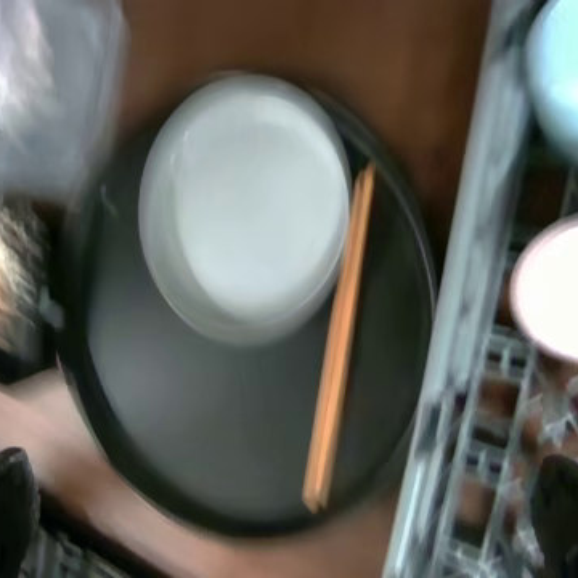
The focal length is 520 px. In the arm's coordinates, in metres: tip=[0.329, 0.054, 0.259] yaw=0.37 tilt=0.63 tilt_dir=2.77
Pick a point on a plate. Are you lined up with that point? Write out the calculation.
Plate: at (246, 203)
Spot straight below the gripper: (459, 352)
Offset right in the picture: about -0.179 m
Offset up in the picture: about 0.096 m
Picture right, in the arm's axes = (cos(yaw), sin(yaw)) = (cos(0.37), sin(0.37)) = (0.932, 0.362)
Picture up, in the arm's axes = (-sin(yaw), cos(yaw)) = (-0.362, 0.932)
Move = offset right * picture right + offset up * picture up = -0.179 * (0.932, 0.362) + 0.096 * (-0.362, 0.932) = (-0.202, 0.025) m
Goal = tip + move = (0.329, 0.054) + (-0.202, 0.025) = (0.127, 0.079) m
Distance to move = sqrt((-0.202)^2 + 0.025^2) = 0.204 m
Lined up (within 0.02 m)? 0.204 >= 0.02, so no
